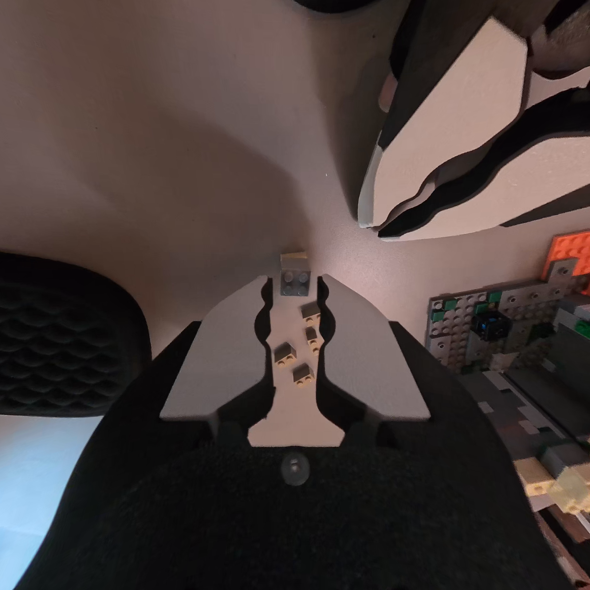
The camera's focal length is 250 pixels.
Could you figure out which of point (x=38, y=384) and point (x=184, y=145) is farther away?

point (x=38, y=384)

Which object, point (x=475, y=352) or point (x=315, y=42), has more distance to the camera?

point (x=475, y=352)

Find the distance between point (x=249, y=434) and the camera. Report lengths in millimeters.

246

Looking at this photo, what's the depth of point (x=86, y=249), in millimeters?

150

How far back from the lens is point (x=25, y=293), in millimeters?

140

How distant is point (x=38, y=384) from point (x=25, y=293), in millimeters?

75

